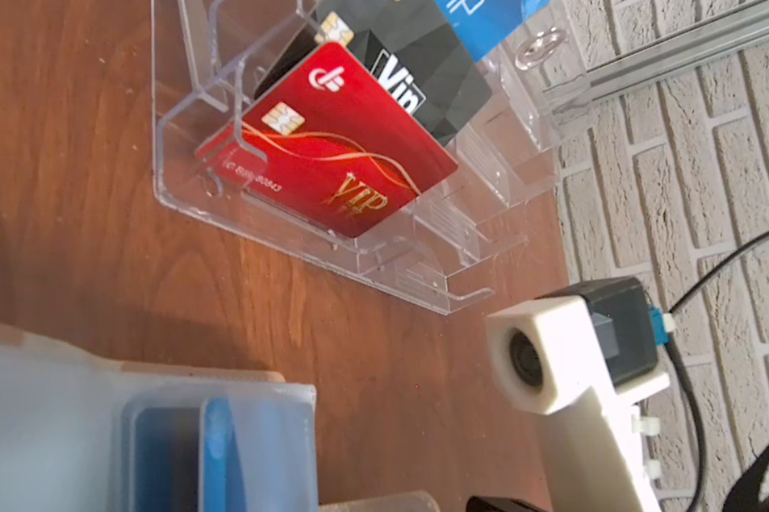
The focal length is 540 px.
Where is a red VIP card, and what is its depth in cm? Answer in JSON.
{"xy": [353, 154], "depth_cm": 18.6}
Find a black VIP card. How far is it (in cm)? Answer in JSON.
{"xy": [379, 13], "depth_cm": 16.0}
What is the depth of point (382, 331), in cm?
25.2
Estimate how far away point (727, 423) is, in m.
0.66
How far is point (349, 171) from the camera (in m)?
0.19
